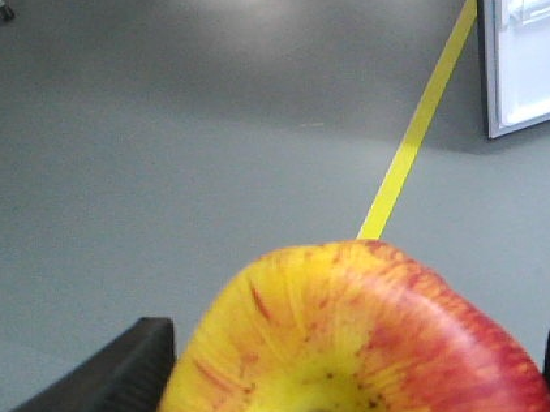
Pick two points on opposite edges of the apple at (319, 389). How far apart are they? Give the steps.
Real size ≈ 6.4 cm
Edges: (166, 389), (548, 389)
Size in the image = 548 - 166 = 382 px
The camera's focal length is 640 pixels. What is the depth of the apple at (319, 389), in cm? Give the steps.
Depth = focal length × real size / size in the image = 640 × 6.4 / 382 = 10.7 cm
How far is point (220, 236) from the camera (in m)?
1.638
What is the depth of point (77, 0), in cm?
266.9
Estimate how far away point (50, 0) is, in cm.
271.9
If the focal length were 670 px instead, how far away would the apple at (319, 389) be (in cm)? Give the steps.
Depth = focal length × real size / size in the image = 670 × 6.4 / 382 = 11.2 cm
